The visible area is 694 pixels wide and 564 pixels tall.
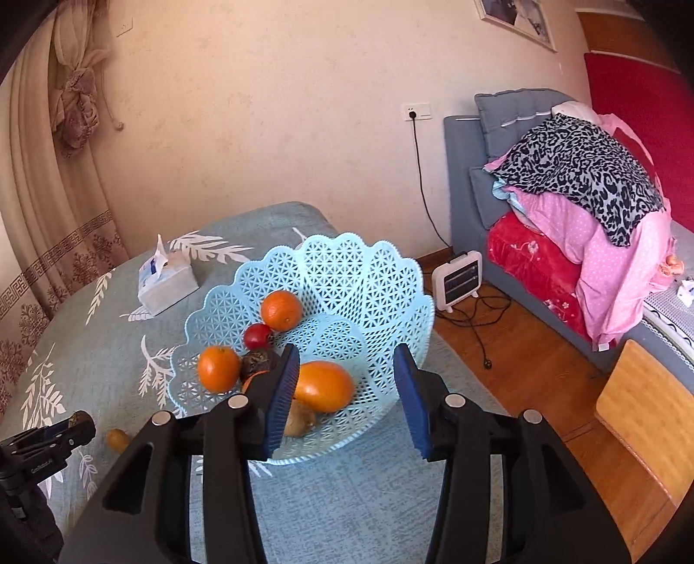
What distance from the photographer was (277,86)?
86.9cm

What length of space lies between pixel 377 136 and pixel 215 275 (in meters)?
1.072

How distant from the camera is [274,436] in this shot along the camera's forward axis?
0.072 m

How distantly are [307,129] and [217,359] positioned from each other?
43.49 inches

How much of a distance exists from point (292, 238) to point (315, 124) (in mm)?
850

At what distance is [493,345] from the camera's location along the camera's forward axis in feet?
3.371

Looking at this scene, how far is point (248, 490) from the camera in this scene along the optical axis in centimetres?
4.7

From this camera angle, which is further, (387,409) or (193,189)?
(193,189)

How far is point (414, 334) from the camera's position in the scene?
17.2 centimetres

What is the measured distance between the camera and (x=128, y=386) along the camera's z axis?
0.221 metres

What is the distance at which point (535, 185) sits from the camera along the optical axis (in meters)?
0.896

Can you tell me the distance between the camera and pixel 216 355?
7.25 inches

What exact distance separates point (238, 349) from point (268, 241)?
0.247 meters

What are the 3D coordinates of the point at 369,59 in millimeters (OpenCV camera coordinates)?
(119, -1049, 907)

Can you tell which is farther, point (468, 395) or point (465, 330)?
point (465, 330)

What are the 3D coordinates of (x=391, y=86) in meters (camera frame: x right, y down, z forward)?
(0.231, -0.950, 1.009)

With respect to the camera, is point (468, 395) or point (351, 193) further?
point (351, 193)
